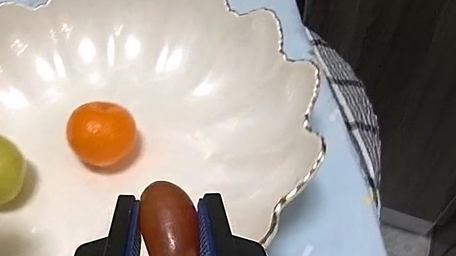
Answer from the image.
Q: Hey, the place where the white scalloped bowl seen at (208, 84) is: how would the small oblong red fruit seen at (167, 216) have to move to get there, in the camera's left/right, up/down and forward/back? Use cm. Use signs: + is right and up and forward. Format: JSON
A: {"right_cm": 3.1, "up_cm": 4.1, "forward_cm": 20.9}
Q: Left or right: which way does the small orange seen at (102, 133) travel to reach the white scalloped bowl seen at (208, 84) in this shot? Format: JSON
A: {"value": "right"}
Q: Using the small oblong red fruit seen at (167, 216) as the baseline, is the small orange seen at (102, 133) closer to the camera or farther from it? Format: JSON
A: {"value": "farther"}
